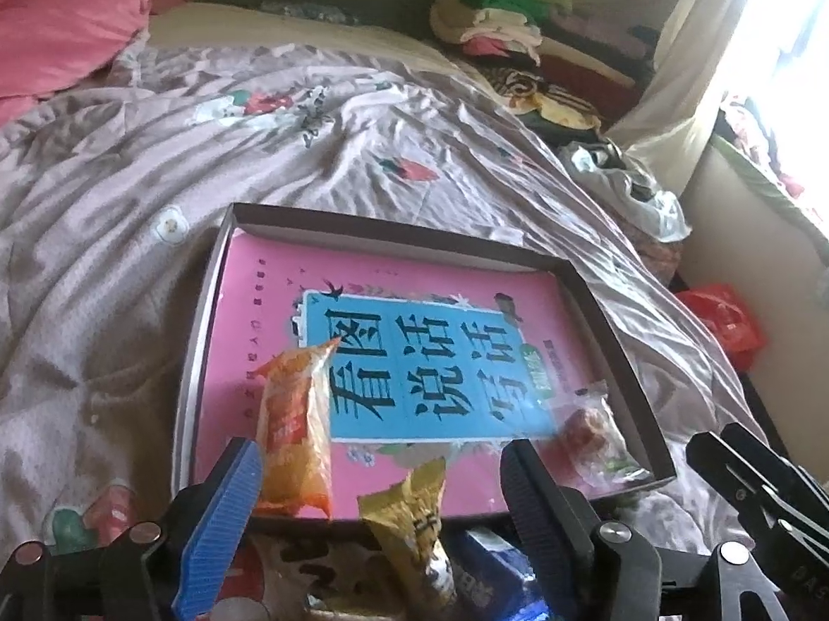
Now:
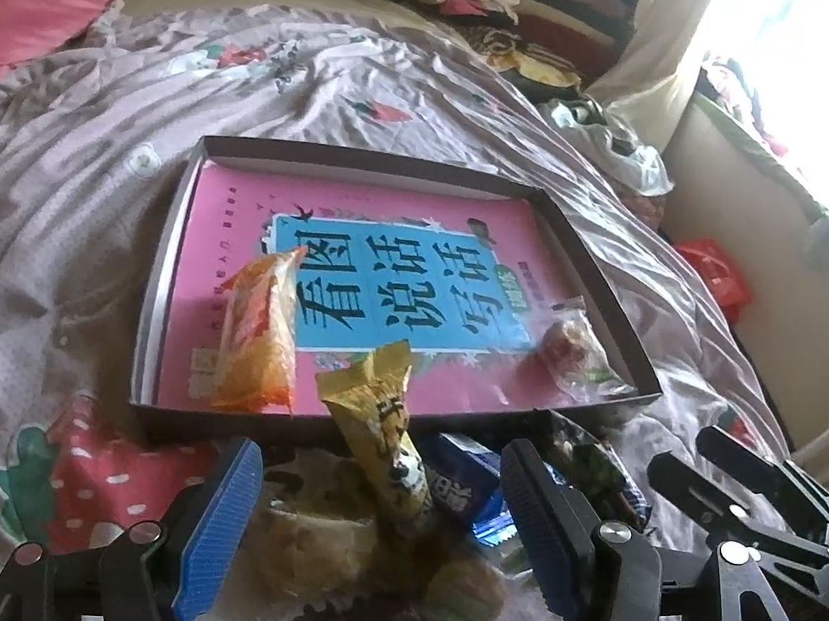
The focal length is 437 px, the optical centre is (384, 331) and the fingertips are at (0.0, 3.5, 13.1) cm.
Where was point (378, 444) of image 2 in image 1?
[413, 556]
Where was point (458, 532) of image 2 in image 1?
out of view
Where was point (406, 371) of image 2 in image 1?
[440, 486]
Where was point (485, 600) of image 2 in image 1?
out of view
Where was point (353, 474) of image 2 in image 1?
[383, 567]
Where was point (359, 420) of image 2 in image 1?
[396, 536]
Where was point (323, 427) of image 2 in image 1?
[357, 527]
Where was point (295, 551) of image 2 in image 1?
out of view
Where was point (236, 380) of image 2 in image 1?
[275, 485]
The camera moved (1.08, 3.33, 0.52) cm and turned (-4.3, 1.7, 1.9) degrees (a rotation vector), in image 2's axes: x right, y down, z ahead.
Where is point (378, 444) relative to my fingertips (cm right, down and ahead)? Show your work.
In image 1: (413, 556)
Lens distortion: too large to triangulate
Depth ≈ 15.0 cm
Right of the camera = (x − centre x) × depth / focal length = (378 − 384) × 15.0 / 437 = -0.2 cm
Down from the camera = (y − centre y) × depth / focal length = (444 − 331) × 15.0 / 437 = 3.9 cm
Offset = (right, down, depth) − fingertips = (-0.2, 3.9, 15.0) − (0.0, 3.5, 13.1) = (-0.2, 0.4, 1.9) cm
Between the fingers? no
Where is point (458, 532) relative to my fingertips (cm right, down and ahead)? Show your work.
In image 1: out of view, so can't triangulate
Depth ≈ 16.9 cm
Right of the camera ≈ 3.1 cm
Down from the camera ≈ 8.5 cm
Offset = (right, down, depth) − fingertips = (3.1, 8.5, 16.9) − (0.0, 3.5, 13.1) = (3.1, 5.0, 3.8) cm
Between the fingers? no
